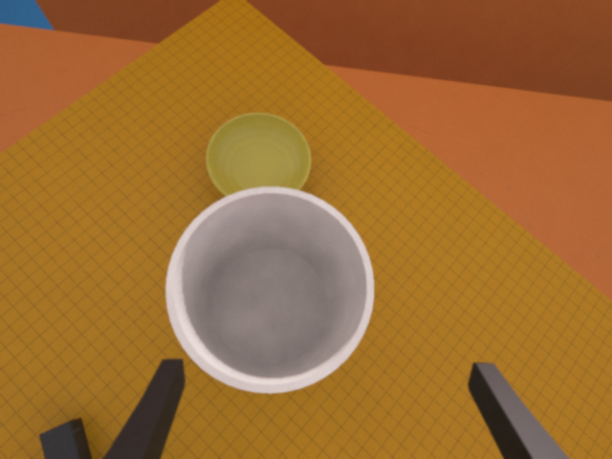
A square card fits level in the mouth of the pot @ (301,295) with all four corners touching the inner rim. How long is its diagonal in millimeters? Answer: Approximately 109 mm.
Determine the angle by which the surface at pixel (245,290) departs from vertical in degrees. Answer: Approximately 90 degrees.
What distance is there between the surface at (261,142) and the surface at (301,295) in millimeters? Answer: Approximately 144 mm.
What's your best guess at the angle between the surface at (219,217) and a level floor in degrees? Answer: Approximately 89 degrees.
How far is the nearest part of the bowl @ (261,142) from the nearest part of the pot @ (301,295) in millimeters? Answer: Approximately 23 mm.
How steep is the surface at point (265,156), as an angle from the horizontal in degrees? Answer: Approximately 0 degrees.
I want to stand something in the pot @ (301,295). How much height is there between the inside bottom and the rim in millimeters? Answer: Approximately 95 mm.
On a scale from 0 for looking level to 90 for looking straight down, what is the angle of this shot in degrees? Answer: Approximately 71 degrees.
